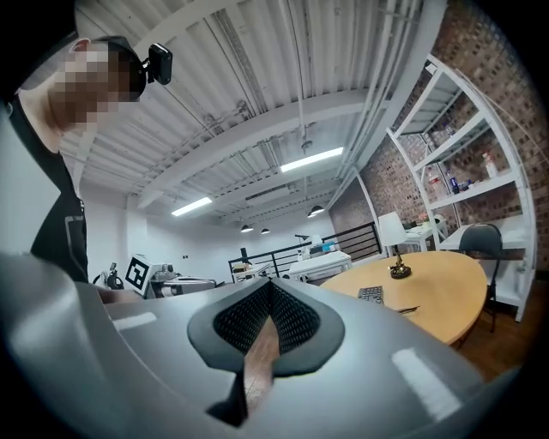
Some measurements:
I need the depth offset of the point at x=365, y=279 relative to the point at x=165, y=274, please. [meters] Roughly is fine. -> I'd say 0.5 m.
At what distance from the camera does the point at x=273, y=171 appear (meters)? Roughly is fine. -> Roughly 3.4 m from the viewpoint.
Depth reading at the point at x=219, y=171 (meters)? Roughly is fine. -> Approximately 2.8 m.
If you measured straight from the point at x=165, y=274 to the point at x=273, y=171 with a ruler, what would you get (meters)? Roughly is fine. -> Just about 3.5 m.
What is the direct line distance between the point at x=363, y=208 and the point at x=365, y=279 (meters)? Roughly is fine. -> Looks like 3.8 m.
